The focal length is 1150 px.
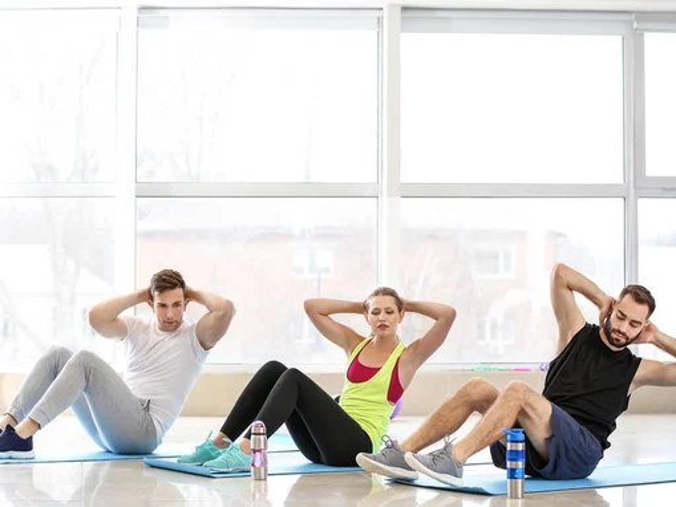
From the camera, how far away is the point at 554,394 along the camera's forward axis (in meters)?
4.47

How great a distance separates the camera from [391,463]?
4244 mm

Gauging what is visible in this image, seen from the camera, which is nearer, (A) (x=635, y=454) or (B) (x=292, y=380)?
(B) (x=292, y=380)

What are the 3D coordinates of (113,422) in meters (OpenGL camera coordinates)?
(-0.99, -0.74, -5.05)

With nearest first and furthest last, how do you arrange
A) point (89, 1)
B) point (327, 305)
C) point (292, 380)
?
1. point (292, 380)
2. point (327, 305)
3. point (89, 1)

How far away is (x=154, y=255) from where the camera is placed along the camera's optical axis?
312 inches

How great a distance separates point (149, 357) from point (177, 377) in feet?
0.59

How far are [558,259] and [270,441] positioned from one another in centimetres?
308

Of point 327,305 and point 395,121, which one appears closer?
point 327,305

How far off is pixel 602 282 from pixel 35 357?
4043mm

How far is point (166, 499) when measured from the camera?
4025 mm

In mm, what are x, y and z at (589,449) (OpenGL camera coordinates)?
(951, -742, -4327)

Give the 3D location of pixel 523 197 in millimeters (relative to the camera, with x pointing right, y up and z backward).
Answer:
(1321, 401, -8122)

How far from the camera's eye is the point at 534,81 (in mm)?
8184

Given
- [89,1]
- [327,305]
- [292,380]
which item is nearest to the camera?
[292,380]

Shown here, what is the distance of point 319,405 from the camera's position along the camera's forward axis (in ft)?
15.2

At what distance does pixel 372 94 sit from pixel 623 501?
4.52 meters

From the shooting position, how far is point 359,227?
8069mm

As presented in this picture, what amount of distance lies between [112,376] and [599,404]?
2.06 m

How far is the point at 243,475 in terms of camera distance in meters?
4.58

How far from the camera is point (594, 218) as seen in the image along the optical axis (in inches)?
323

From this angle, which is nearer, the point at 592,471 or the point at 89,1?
the point at 592,471

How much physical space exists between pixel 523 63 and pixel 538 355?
2091 mm
